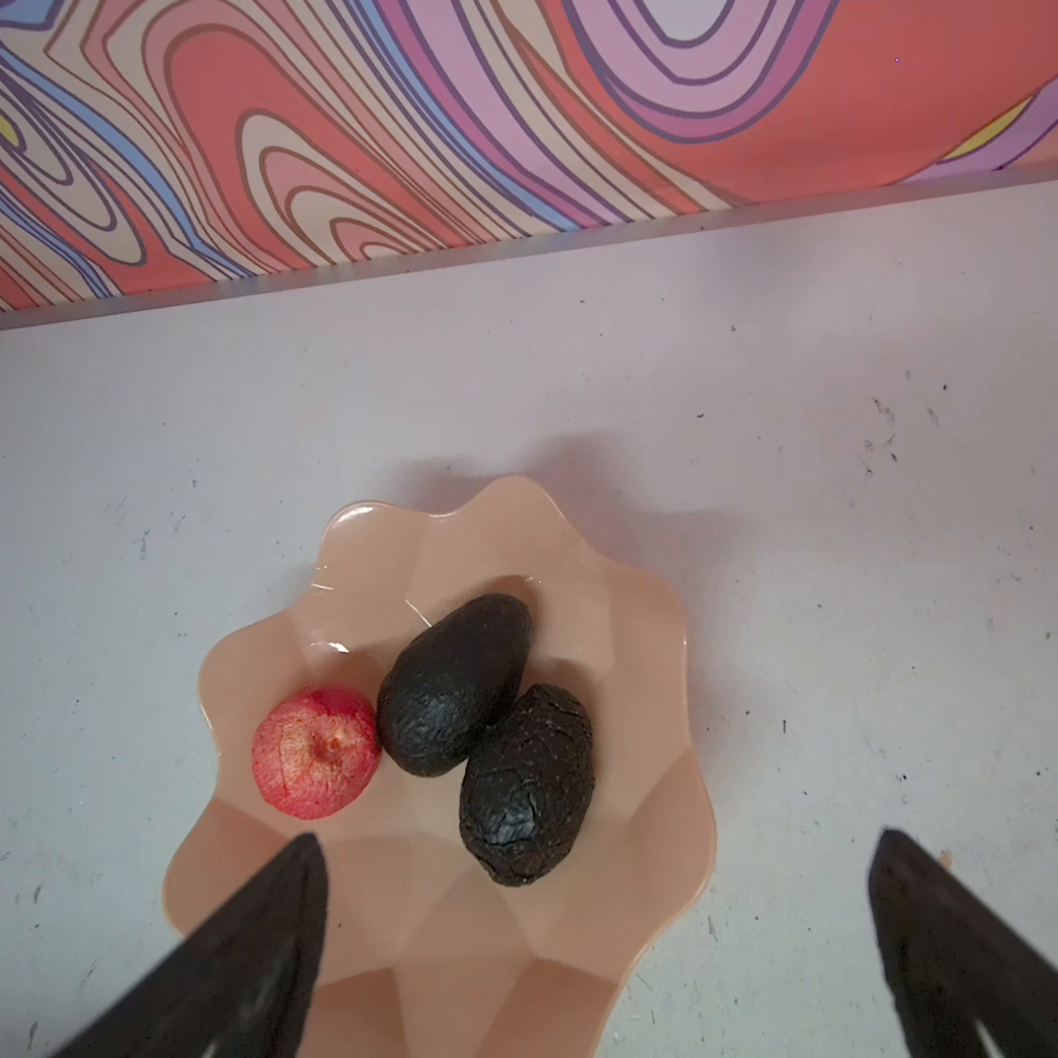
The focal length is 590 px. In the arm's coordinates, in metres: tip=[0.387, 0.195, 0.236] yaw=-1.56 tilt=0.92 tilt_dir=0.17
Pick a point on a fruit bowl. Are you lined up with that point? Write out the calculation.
Fruit bowl: at (460, 967)
Spot straight below the gripper: (660, 836)
Offset right in the image ≈ -0.093 m
Offset up in the image ≈ -0.049 m
Image right, in the arm's axes = (cos(yaw), sin(yaw)) = (cos(-1.56), sin(-1.56)) = (0.011, -1.000)
Image up, in the arm's axes = (-sin(yaw), cos(yaw)) = (1.000, 0.011)
Move = offset right × image right + offset up × image up = -0.093 × (0.011, -1.000) + (-0.049) × (1.000, 0.011) = (-0.050, 0.092) m
New position = tip + move = (0.387, 0.195) + (-0.050, 0.092) = (0.337, 0.287) m
Distance to move = √((-0.050)² + 0.092²) = 0.105 m
Lined up (within 0.02 m)? 0.105 ≥ 0.02, so no
